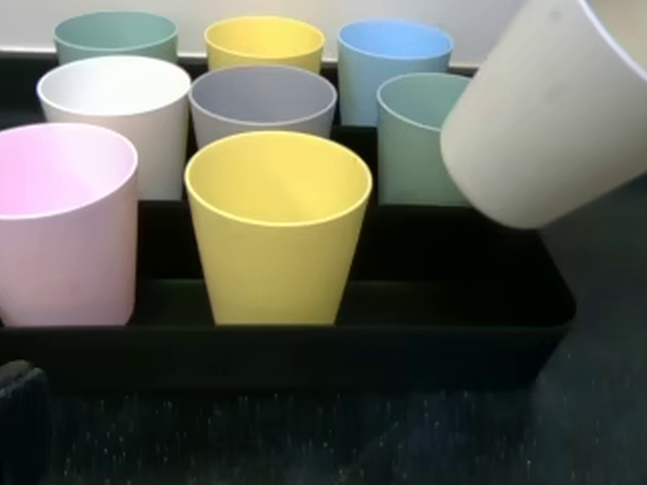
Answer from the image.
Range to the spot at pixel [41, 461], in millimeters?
101 mm

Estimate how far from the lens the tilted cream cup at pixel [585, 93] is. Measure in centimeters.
19 cm

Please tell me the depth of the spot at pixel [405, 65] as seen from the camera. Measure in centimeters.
38 cm

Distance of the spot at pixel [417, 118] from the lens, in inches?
14 in

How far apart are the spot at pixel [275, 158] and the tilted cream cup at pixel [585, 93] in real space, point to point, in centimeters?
14 cm

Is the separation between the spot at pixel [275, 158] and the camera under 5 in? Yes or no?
No

